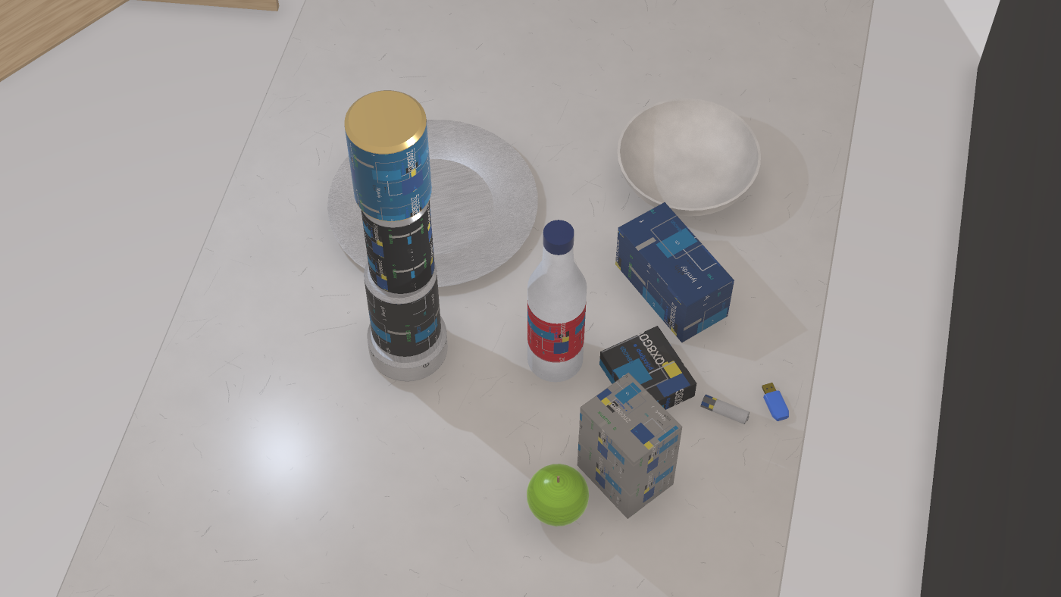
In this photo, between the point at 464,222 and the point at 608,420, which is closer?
the point at 608,420

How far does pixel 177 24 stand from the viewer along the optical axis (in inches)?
124.16

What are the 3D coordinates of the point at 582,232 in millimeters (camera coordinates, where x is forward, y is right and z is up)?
(1902, 59, 74)

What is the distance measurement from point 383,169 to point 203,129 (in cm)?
158.3

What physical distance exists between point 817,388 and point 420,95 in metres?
1.00

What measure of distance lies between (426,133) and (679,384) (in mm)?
423

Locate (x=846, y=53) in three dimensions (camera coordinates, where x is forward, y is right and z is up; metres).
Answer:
(2.054, 0.388, 0.301)

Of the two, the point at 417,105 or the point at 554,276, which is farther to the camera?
the point at 554,276

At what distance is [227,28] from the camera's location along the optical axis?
3149mm

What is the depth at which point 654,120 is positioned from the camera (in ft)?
6.41

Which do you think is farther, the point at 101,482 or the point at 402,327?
the point at 101,482

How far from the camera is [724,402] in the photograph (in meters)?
1.76

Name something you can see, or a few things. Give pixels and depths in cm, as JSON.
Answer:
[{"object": "battery", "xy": [724, 409], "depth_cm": 175.8}, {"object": "box", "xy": [650, 367], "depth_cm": 176.9}]

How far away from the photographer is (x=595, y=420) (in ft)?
5.33

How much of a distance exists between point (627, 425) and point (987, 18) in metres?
1.84

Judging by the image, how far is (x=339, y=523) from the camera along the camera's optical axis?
1.70 metres

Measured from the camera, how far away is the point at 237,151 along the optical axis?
2.98 meters

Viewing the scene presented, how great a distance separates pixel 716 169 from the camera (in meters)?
1.95
